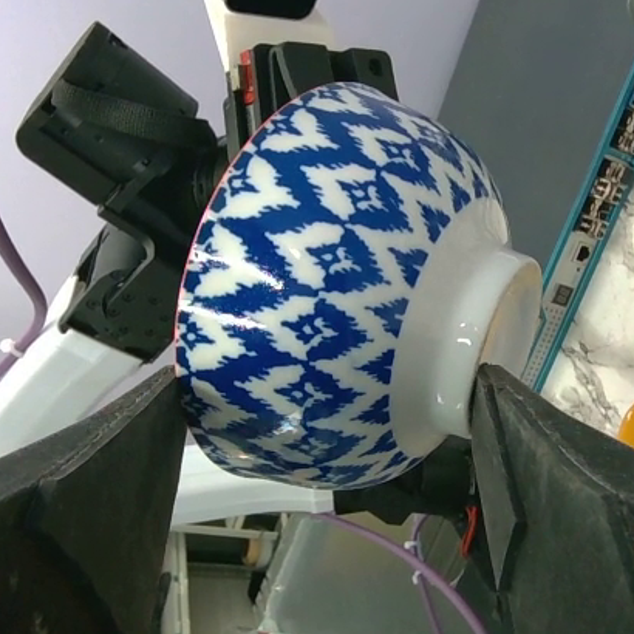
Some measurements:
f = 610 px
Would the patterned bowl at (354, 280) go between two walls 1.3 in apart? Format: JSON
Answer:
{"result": false}
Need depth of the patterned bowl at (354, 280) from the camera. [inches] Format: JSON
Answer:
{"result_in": 4.9}
